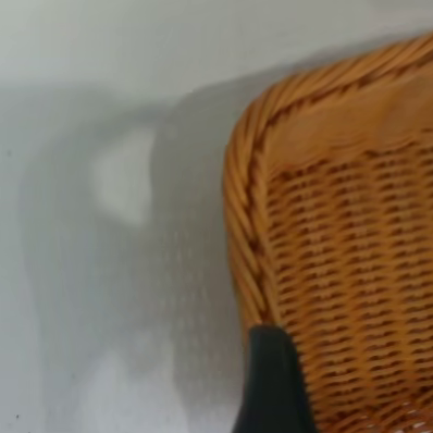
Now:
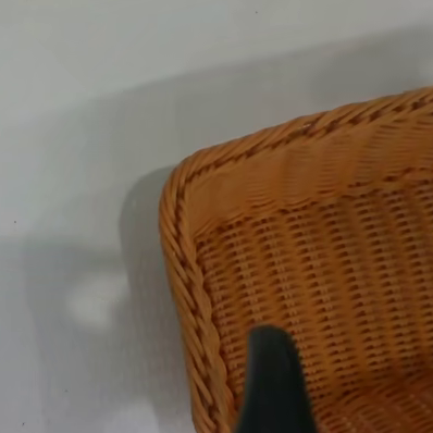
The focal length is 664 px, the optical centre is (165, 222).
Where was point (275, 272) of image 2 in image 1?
[353, 237]
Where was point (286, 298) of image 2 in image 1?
[364, 271]
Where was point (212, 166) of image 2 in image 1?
[307, 101]
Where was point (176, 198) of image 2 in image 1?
[252, 150]
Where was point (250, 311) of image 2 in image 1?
[316, 286]
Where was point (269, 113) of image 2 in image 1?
[360, 13]
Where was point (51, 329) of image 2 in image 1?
[53, 296]
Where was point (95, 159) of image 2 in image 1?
[119, 67]
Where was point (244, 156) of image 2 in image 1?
[355, 85]
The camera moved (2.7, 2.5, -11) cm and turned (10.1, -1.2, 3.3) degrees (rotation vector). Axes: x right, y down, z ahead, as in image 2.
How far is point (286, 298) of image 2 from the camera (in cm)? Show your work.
Match in image 1: (364, 271)
Lens distortion: small
Corrected for the turn = (364, 271) rotated by (-10.1, 1.2, -3.3) degrees = (391, 380)
Parallax in x = 391 - 286 = 105 px
Pixels from centre = 391 - 165 = 226 px
Depth = (focal length * move right - pixels from centre * move ahead) / parallax = (664 * 2.7 - 226 * (-11)) / 105 = (1792.8 - (-2486)) / 105 = 4278.8 / 105 = 40.8 cm
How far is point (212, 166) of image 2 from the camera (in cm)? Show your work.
Match in image 1: (307, 101)
Lens distortion: small
Corrected for the turn = (307, 101) rotated by (-10.1, 1.2, -3.3) degrees = (315, 211)
Parallax in x = 315 - 212 = 103 px
Pixels from centre = 315 - 165 = 150 px
Depth = (focal length * move right - pixels from centre * move ahead) / parallax = (664 * 2.7 - 150 * (-11)) / 103 = (1792.8 - (-1650)) / 103 = 3442.8 / 103 = 33.4 cm
